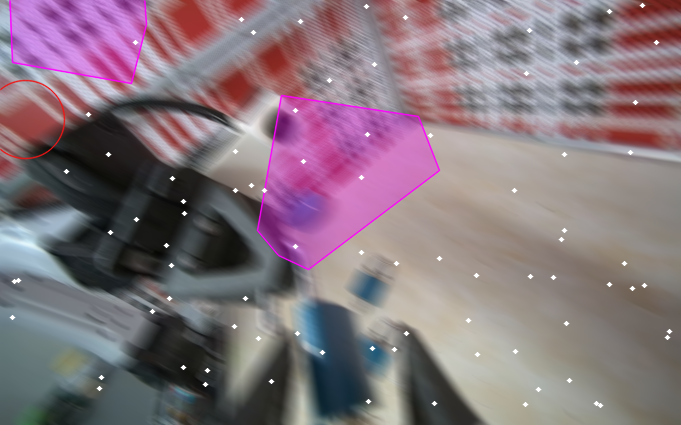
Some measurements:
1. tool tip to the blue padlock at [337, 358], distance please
0.6 in
